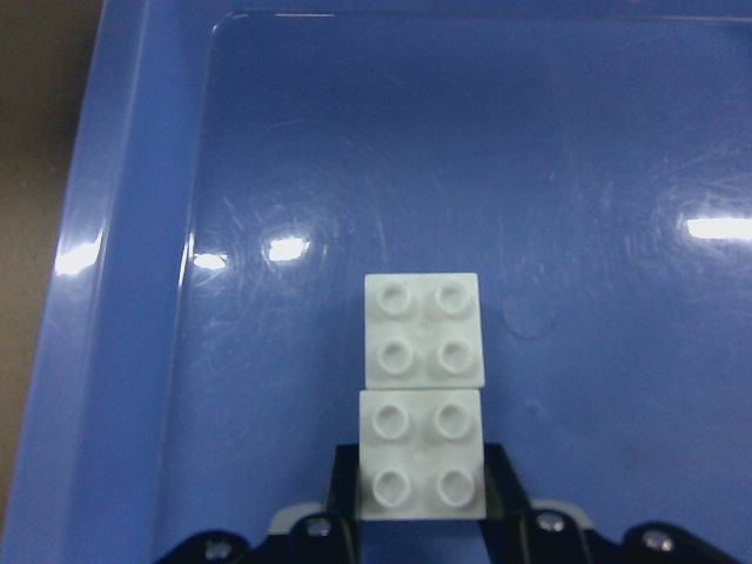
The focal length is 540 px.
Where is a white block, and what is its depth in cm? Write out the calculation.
Pixel: (421, 435)
Opposite edges: (422, 390), (422, 518)
Size in pixels = 518 − 390 = 128 px
Real size ≈ 3.1 cm
Distance = focal length × real size / size in pixels = 540 × 3.1 / 128 = 13.1 cm
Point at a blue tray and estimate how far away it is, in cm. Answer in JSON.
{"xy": [555, 149], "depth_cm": 18.6}
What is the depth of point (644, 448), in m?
0.157
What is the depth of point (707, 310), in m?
0.169
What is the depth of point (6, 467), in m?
0.156
